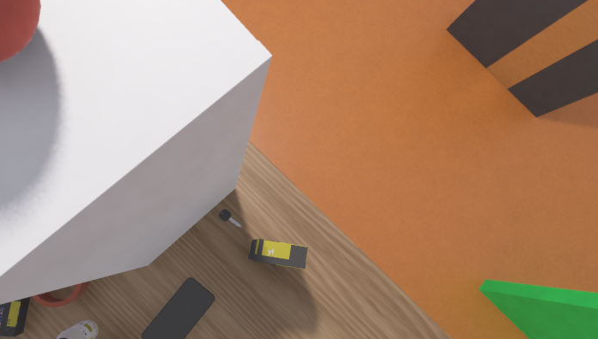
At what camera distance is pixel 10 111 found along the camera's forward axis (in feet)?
0.789

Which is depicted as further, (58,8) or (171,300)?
(171,300)

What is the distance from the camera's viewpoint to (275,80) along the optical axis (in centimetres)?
178.9

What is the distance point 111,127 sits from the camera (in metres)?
0.250

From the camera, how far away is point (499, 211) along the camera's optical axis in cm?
187.6

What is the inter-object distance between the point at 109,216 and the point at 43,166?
6.8cm

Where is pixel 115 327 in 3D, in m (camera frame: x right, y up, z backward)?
(-0.366, -0.315, -0.801)

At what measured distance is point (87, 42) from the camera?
0.257m

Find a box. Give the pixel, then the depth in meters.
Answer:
(278, 253), 0.713 meters

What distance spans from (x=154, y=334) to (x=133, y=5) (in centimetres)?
71.6

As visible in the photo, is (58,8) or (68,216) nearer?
(68,216)

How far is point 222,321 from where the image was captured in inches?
33.14

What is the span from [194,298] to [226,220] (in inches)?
6.74

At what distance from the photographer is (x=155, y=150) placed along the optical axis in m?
0.252

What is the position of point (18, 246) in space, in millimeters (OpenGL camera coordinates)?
(-160, -44, -228)

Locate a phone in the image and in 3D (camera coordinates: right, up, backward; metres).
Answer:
(178, 317), at (-0.245, -0.299, -0.820)

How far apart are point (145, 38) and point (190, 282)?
0.666 metres

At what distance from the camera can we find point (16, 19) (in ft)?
0.687
